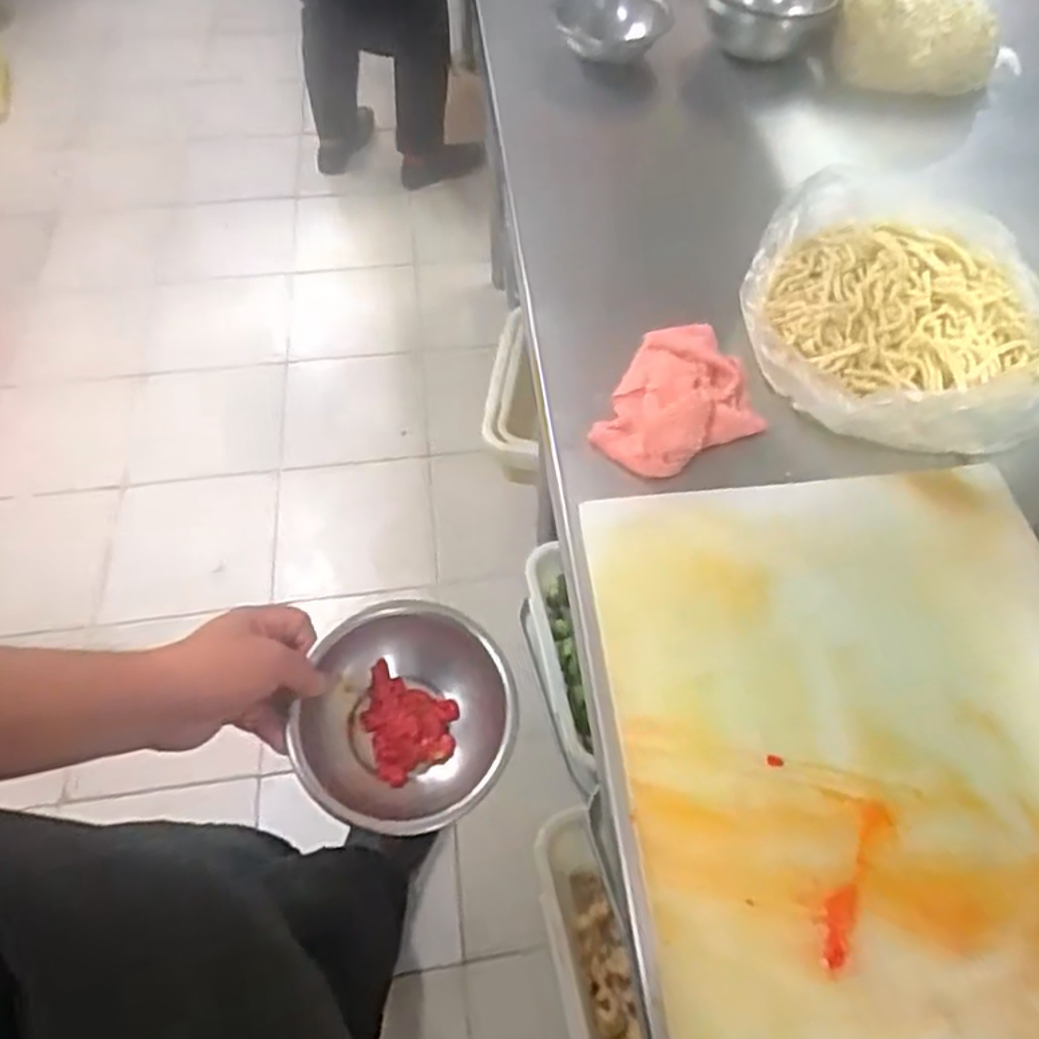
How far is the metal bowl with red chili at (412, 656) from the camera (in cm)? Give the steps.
Opposite edges: (402, 599), (402, 837)
True span ≈ 17.2 cm
Apparent span = 837 - 599 = 238 px
Focal length ≈ 830 px
Depth = focal length × true span / apparent span = 830 × 17.2 / 238 = 60.0 cm
